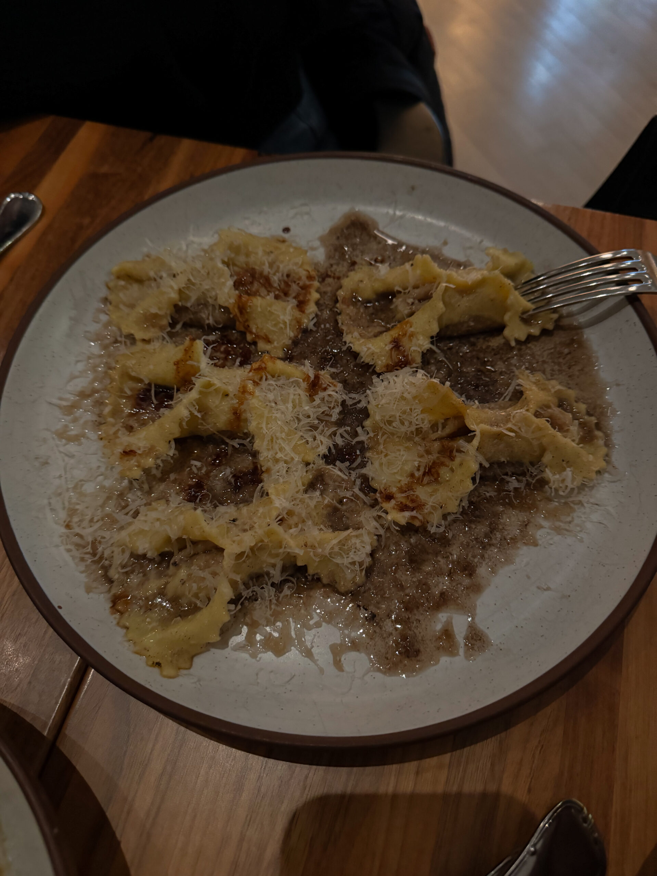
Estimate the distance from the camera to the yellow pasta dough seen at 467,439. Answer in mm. 215
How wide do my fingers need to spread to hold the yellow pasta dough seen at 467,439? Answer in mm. 42
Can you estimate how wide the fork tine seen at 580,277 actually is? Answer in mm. 4
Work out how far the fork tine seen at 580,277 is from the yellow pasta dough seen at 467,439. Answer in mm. 83
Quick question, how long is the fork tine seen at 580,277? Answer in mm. 51
